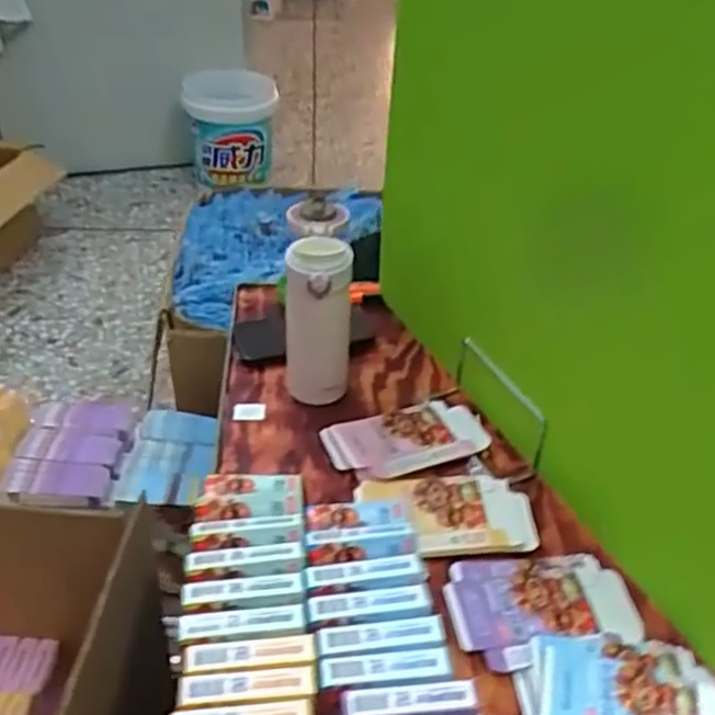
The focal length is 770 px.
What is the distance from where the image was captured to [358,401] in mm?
885

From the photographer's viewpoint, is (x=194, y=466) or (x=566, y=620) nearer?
(x=566, y=620)

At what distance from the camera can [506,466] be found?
79.2 centimetres

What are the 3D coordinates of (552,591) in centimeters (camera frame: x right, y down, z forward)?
(17.0, 20.5, 66.3)

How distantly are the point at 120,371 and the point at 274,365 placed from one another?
1.12 meters

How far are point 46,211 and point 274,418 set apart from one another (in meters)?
2.21

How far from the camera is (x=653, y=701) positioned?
586 mm

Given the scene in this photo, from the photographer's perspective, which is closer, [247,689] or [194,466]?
[247,689]

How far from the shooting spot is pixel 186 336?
1.13m

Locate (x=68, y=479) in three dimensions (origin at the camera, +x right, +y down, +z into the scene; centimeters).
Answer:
(-39.0, 16.6, 103.1)

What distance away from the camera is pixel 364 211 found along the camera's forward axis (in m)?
1.48

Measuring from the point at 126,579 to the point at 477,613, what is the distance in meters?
0.47

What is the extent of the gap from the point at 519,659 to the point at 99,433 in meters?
0.73

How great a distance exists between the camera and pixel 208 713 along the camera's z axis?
0.51 metres

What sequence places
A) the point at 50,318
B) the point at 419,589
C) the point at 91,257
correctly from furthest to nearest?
1. the point at 91,257
2. the point at 50,318
3. the point at 419,589

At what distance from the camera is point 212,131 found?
268.5 centimetres

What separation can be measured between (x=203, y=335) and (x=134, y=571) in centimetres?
36.7

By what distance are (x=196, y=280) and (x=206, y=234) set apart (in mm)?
126

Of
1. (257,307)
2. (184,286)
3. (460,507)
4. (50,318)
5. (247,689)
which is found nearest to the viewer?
(247,689)

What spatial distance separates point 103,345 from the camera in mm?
2042

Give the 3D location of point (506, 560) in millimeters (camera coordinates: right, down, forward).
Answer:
(134, 184, 688)

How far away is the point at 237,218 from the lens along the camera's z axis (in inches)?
57.02

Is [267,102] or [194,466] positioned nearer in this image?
[194,466]
